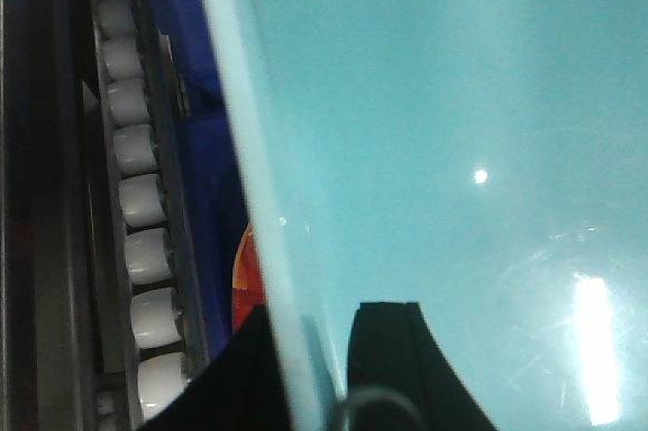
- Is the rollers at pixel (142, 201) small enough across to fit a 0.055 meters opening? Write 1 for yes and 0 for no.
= 1
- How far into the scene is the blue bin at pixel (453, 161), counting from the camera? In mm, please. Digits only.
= 191
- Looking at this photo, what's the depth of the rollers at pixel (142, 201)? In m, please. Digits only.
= 0.336
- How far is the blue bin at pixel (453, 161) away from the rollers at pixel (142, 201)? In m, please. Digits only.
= 0.213
